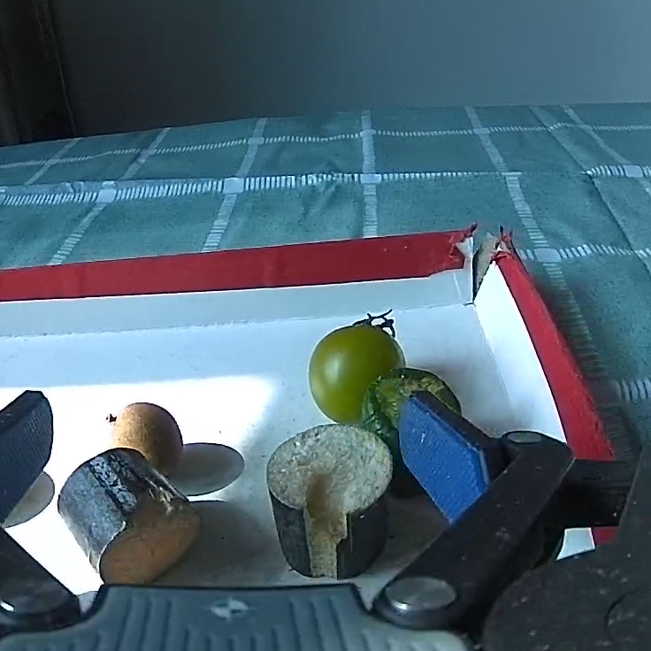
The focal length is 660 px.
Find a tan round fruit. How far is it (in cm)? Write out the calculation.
Location: (148, 429)
Edges: (115, 414), (182, 451)
Size in the image = √((182 - 115)² + (451 - 414)²) = 77 px
Actual size ≈ 2.6 cm
Depth = focal length · actual size / size in the image = 660 · 2.6 / 77 = 22.3 cm
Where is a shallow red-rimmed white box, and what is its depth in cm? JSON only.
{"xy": [212, 338], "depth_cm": 28.6}
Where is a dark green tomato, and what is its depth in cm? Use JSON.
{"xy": [349, 357], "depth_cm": 21.8}
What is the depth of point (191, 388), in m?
0.259
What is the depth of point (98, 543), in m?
0.164
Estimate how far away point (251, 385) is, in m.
0.257
